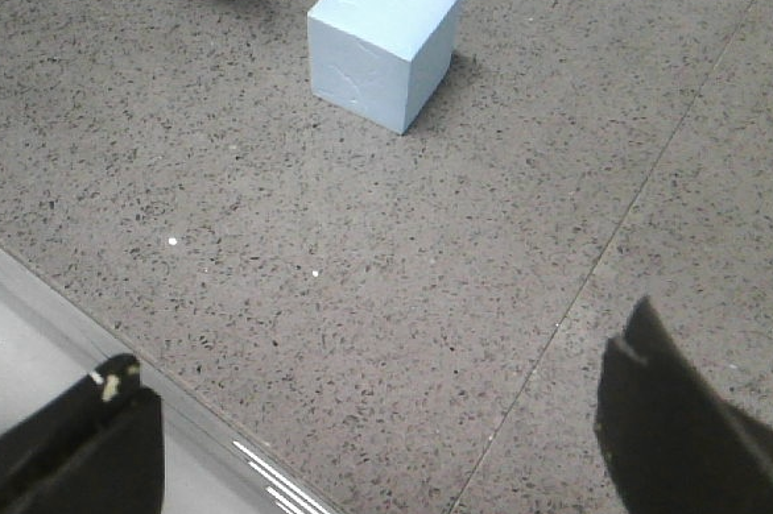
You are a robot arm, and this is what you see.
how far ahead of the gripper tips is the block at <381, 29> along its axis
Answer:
23.5 cm.
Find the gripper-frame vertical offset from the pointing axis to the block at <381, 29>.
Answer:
4.5 cm up.
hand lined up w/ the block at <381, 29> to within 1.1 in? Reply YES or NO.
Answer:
NO.
